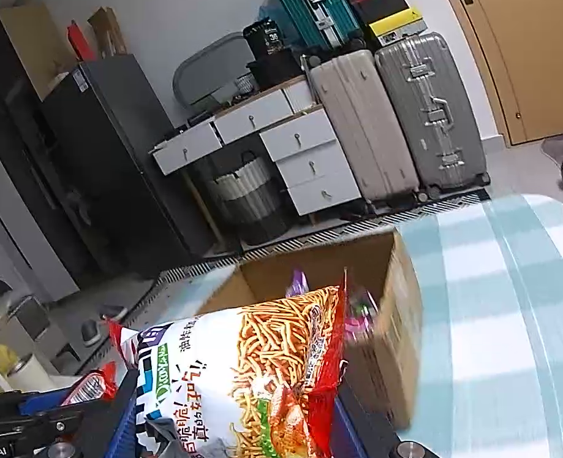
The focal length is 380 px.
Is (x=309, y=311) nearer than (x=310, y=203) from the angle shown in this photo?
Yes

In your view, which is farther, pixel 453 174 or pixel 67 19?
pixel 67 19

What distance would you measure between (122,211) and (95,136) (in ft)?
1.910

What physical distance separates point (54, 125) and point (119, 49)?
0.739 m

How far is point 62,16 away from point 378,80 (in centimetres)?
255.9

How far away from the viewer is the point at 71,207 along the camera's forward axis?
105.53 inches

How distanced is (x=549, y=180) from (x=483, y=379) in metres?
1.745

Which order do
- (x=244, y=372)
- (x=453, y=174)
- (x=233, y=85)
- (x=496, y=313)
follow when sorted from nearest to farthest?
(x=244, y=372) < (x=496, y=313) < (x=453, y=174) < (x=233, y=85)

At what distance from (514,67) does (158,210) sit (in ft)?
8.204

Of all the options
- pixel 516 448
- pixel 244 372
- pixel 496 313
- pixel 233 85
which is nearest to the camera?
pixel 244 372

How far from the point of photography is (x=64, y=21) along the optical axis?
7.900ft

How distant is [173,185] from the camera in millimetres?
2430

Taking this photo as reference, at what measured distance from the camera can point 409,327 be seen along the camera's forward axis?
32.3cm

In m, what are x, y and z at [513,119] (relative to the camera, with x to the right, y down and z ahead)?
(1.492, -0.746, 2.010)

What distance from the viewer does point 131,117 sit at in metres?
2.279

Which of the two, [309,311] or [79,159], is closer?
[309,311]

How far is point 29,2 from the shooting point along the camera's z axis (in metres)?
2.341

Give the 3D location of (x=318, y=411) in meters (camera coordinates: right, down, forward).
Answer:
(0.011, 0.048, 0.092)

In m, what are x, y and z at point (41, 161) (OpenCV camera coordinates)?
(-1.894, -0.617, 2.559)

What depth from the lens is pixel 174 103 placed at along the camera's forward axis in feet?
8.340

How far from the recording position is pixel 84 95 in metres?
2.113

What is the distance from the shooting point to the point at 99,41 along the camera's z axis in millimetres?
2379

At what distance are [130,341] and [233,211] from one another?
222.9 cm
